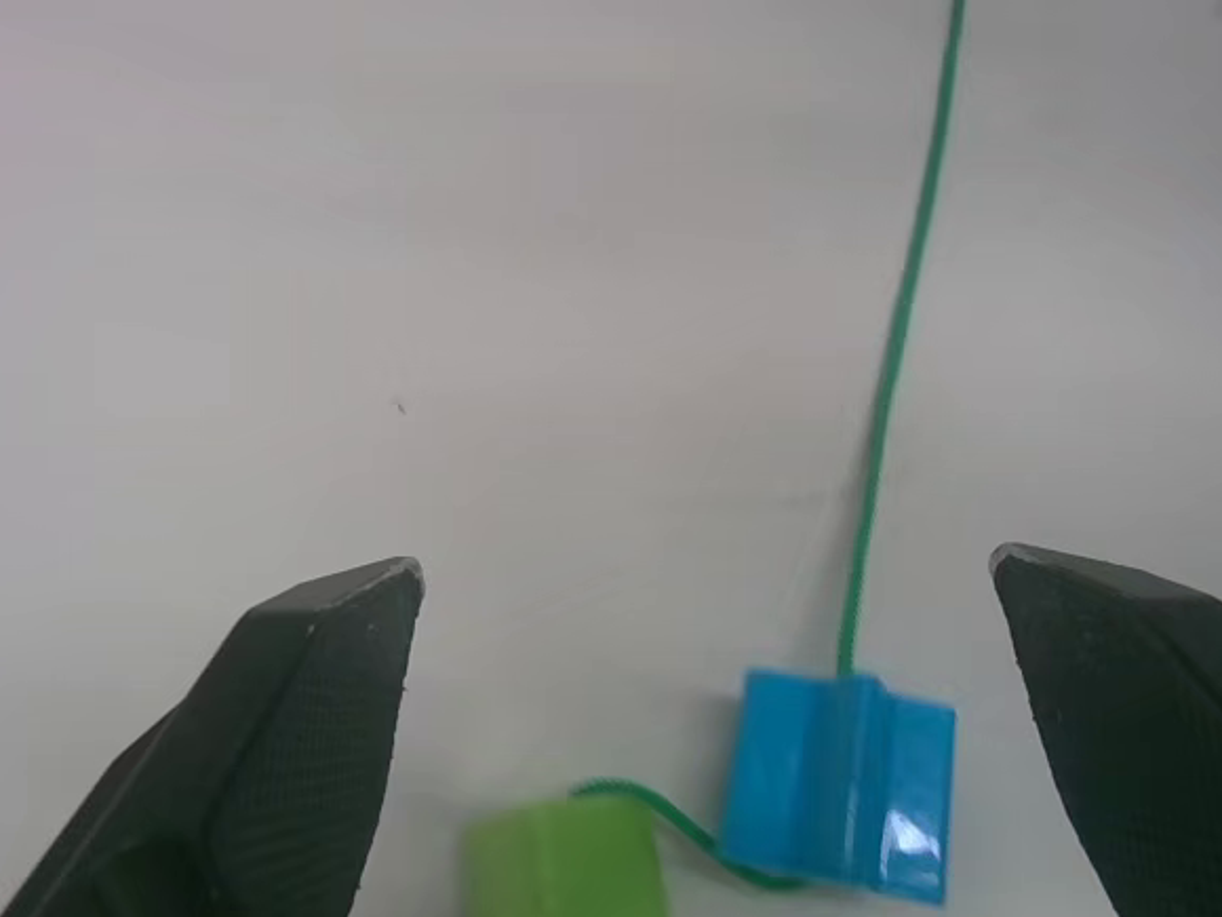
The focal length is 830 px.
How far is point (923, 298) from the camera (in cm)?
19.6
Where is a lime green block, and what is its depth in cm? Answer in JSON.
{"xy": [565, 901], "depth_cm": 10.7}
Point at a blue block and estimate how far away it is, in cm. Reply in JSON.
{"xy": [799, 806], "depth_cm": 11.4}
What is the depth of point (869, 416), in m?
0.172
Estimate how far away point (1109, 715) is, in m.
0.077
